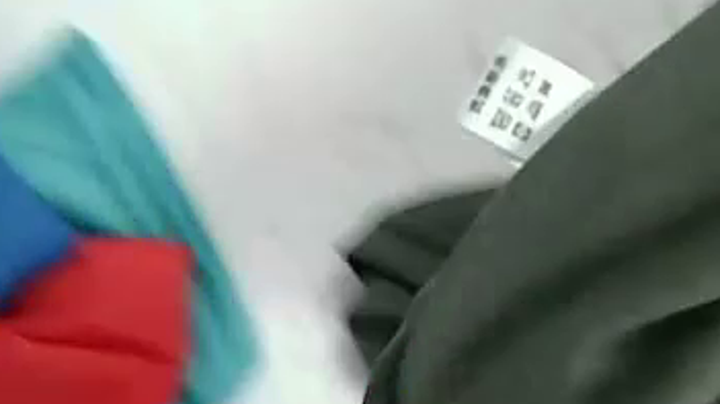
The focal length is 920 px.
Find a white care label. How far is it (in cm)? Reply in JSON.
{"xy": [524, 95], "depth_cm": 25.6}
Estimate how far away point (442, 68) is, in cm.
26.0
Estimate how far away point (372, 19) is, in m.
0.26
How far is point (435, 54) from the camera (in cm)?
26.0
